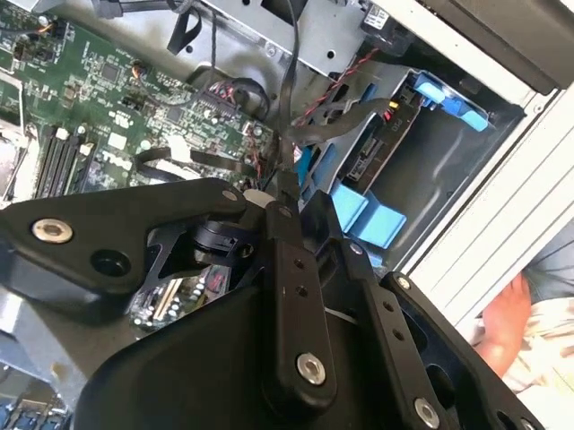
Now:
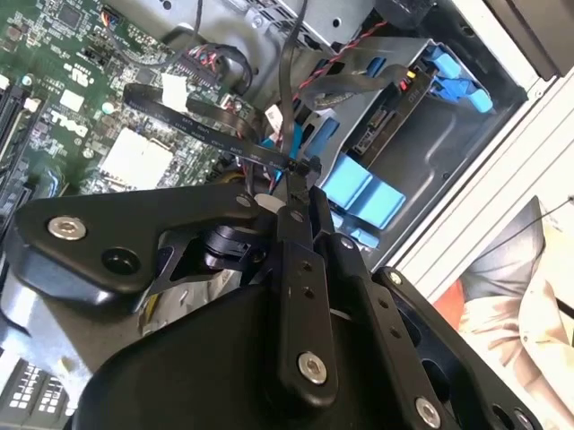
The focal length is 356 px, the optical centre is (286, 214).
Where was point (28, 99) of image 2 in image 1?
[82, 145]
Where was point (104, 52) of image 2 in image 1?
[139, 98]
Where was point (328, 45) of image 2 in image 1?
[326, 75]
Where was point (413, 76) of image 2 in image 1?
[396, 106]
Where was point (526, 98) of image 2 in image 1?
[524, 115]
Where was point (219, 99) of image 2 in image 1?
[241, 127]
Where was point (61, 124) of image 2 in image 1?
[111, 161]
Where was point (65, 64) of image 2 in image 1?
[109, 112]
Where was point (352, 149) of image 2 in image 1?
[347, 176]
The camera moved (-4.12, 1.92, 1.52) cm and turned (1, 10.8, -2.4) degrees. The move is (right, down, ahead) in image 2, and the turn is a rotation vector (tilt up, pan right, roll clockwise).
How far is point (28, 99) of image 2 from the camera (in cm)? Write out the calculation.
Match in image 1: (82, 145)
Lens distortion: small
With the camera's turn undone = (82, 145) rotated by (-1, -10.8, 2.4) degrees = (-15, 131)
Shift in x = -15 - 28 = -43 px
Pixels from centre = -15 - 286 = -301 px
Depth = (focal length * move right - pixels from centre * move ahead) / shift = (356 * (-4.12) - (-301) * 1.52) / (-43) = (-1466.72 - (-457.52)) / (-43) = -1009.2 / (-43) = 23.5 cm
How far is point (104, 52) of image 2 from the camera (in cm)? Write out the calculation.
Match in image 1: (139, 98)
Lens distortion: small
With the camera's turn undone = (139, 98) rotated by (-1, -10.8, 2.4) degrees = (60, 85)
Shift in x = 60 - 104 = -44 px
Pixels from centre = 60 - 286 = -226 px
Depth = (focal length * move right - pixels from centre * move ahead) / shift = (356 * (-4.12) - (-226) * 1.52) / (-44) = (-1466.72 - (-343.52)) / (-44) = -1123.2 / (-44) = 25.5 cm
